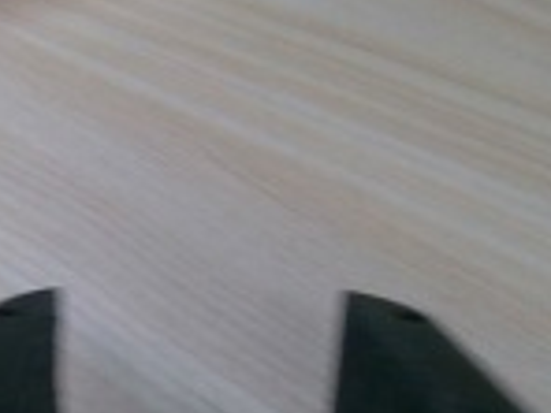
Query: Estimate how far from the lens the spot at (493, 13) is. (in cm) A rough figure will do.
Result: 19 centimetres.
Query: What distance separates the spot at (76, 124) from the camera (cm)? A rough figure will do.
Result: I'd estimate 16 centimetres.
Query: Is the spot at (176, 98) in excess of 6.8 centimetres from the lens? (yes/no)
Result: Yes.
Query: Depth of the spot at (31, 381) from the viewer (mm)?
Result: About 73 millimetres.
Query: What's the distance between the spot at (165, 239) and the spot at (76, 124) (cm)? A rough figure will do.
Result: Roughly 3 centimetres.
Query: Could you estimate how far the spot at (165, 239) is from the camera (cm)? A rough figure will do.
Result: Roughly 14 centimetres.
